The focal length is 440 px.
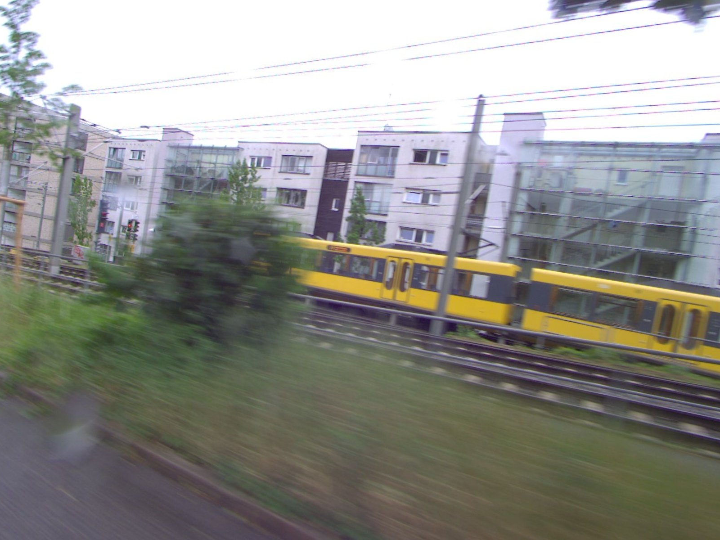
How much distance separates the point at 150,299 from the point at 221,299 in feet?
2.45

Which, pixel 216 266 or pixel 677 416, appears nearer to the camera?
pixel 216 266

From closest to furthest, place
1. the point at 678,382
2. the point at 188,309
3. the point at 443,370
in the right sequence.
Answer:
the point at 188,309, the point at 443,370, the point at 678,382

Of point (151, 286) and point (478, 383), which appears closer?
point (151, 286)

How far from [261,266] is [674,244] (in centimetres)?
2983

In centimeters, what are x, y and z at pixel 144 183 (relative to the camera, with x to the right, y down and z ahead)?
(-2336, -895, 4703)

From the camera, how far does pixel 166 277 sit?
3894 millimetres

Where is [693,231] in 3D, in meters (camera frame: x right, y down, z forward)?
(17.17, -1.86, 23.99)

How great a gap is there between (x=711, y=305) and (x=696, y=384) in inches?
298

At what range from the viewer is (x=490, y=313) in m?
19.8

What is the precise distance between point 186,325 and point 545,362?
31.3 ft

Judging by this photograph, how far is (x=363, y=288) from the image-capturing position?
22.9m

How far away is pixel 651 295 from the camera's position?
17154 mm

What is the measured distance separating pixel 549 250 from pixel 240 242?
97.2ft

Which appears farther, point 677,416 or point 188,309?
point 677,416

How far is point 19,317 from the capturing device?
225 inches

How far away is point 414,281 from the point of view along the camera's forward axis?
2159 cm

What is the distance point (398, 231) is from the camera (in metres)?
32.5

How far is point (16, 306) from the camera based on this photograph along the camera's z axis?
5.80 m

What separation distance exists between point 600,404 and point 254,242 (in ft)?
21.0

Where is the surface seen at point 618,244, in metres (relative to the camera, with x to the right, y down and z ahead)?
(15.89, -1.49, 28.43)

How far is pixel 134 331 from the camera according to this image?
4614 mm

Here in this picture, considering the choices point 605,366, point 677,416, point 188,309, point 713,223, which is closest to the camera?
point 188,309
